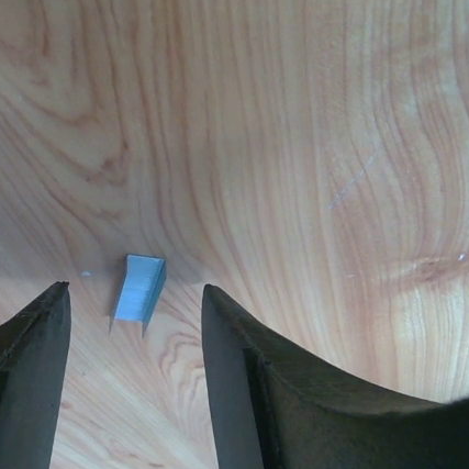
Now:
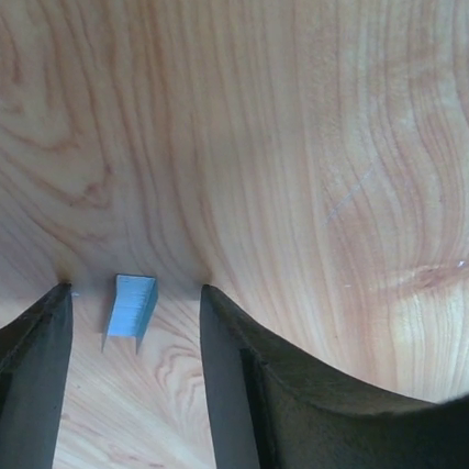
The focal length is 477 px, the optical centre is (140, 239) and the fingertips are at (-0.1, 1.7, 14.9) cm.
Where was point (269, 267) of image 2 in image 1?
[275, 253]
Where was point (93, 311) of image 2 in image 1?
[103, 292]
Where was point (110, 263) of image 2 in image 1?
[122, 241]
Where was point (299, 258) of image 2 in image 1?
[304, 245]
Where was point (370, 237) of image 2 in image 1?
[373, 226]
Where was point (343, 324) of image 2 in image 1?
[345, 317]
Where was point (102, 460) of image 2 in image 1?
[102, 457]
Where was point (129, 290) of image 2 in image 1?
[138, 271]
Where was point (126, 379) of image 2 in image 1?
[131, 367]
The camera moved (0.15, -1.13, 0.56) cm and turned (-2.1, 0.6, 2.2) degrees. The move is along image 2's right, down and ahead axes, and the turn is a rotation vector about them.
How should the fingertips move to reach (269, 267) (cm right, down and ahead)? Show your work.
Same point in image 1: (275, 253)
Lens distortion: small
Corrected for the turn = (275, 253) rotated by (2.1, -0.6, -2.2) degrees = (270, 230)
Shift in y = 230 - 267 = -37 px
Pixels from centre = 230 - 239 = -9 px
Depth = (focal length * move down - pixels from centre * move ahead) / shift = (477 * (-1.13) - (-9) * 0.56) / (-37) = (-539.01 - (-5.04)) / (-37) = -533.97 / (-37) = 14.4 cm
Right of the camera = (x - centre x) * depth / focal length = (269 - 140) * 14.4 / 477 = 3.9 cm
Down from the camera = (y - centre y) * depth / focal length = (267 - 239) * 14.4 / 477 = 0.8 cm
From the fingertips = (right, down, depth) - fingertips = (3.9, 0.8, 14.4) - (-0.1, 1.7, 14.9) = (4.0, -0.9, -0.5) cm
Is that point where the fingertips would close? maybe
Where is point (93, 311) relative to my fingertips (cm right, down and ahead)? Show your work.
Same point in image 1: (103, 292)
Lens distortion: small
Corrected for the turn = (103, 292) rotated by (2.1, -0.6, -2.2) degrees = (100, 276)
Shift in y = 276 - 311 = -35 px
Pixels from centre = 276 - 239 = 37 px
Depth = (focal length * move down - pixels from centre * move ahead) / shift = (477 * (-1.13) - 37 * 0.56) / (-35) = (-539.01 - 20.72) / (-35) = -559.73 / (-35) = 16.0 cm
Right of the camera = (x - centre x) * depth / focal length = (93 - 140) * 16.0 / 477 = -1.6 cm
Down from the camera = (y - centre y) * depth / focal length = (311 - 239) * 16.0 / 477 = 2.4 cm
From the fingertips = (right, down, depth) - fingertips = (-1.6, 2.4, 16.0) - (-0.1, 1.7, 14.9) = (-1.5, 0.7, 1.1) cm
Is that point where the fingertips would close? maybe
